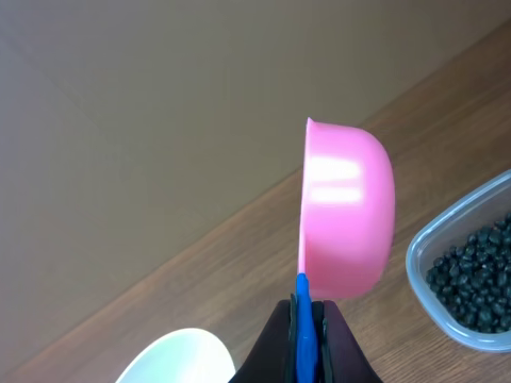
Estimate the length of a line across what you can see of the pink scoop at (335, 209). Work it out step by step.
True size: about 2.9 cm
Edge pixels: (301, 208), (394, 213)
Size in the image = sqrt((394 - 301)^2 + (213 - 208)^2) = 93 px
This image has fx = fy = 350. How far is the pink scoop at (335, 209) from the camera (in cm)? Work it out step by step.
Depth = focal length * true size / size in the image = 350 * 2.9 / 93 = 10.9 cm
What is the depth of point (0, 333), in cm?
56.6
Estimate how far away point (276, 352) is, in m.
0.065
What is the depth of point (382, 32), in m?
0.502
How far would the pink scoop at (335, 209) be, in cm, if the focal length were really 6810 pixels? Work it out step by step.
Depth = focal length * true size / size in the image = 6810 * 2.9 / 93 = 212.4 cm
